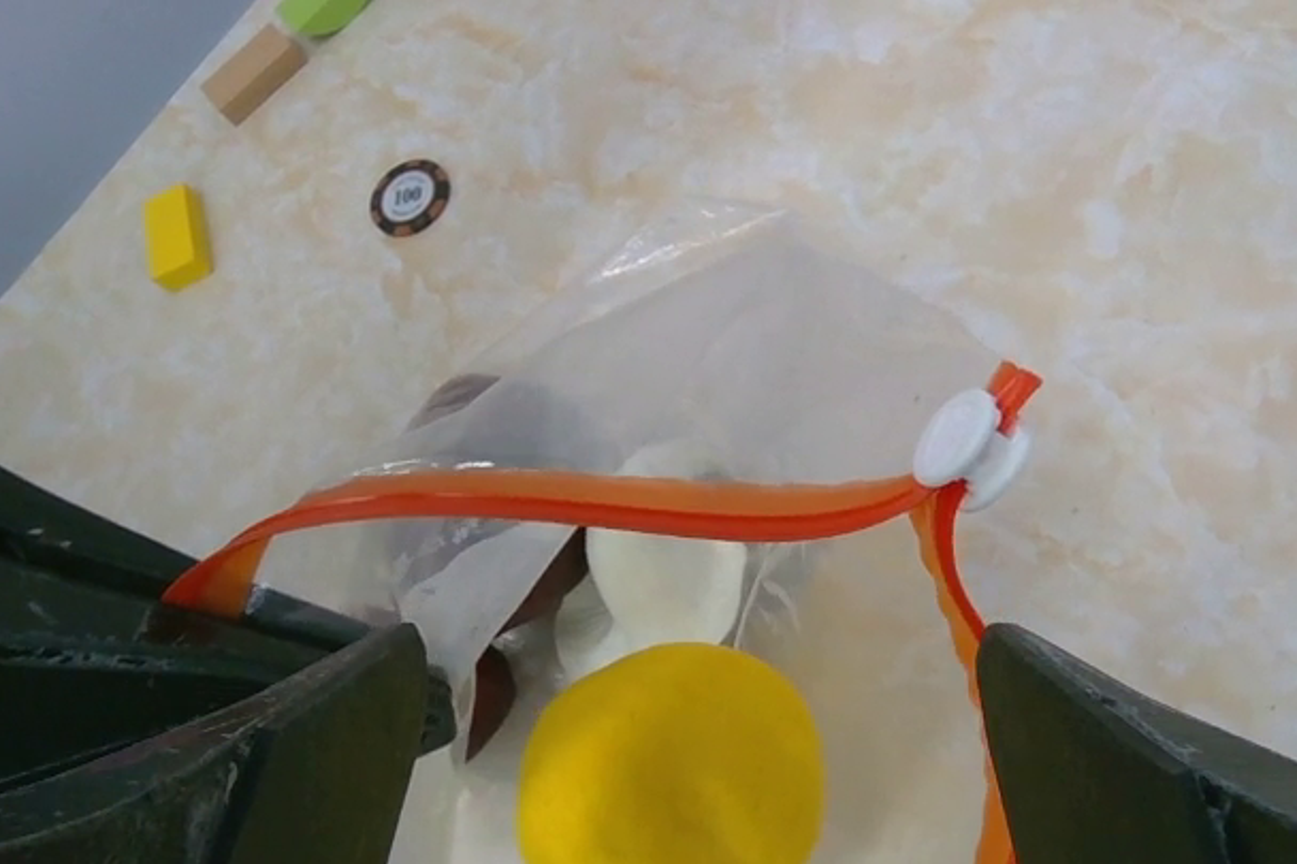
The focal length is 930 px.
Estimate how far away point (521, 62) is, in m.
0.432
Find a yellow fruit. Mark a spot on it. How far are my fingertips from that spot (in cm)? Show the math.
Where the fingertips would meet: at (701, 643), depth ~ 14.9 cm
Yellow fruit: at (670, 781), depth ~ 20.8 cm
Ahead = object depth - fingertip depth = 20.8 - 14.9 = 5.9 cm
Right of the fingertips ~ -0.8 cm
Down from the fingertips ~ 3.9 cm
Straight-line distance = sqrt(ahead**2 + right**2 + down**2) = sqrt(5.9**2 + (-0.8)**2 + 3.9**2) = 7.1 cm
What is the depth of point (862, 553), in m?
0.319
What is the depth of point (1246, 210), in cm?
32.2
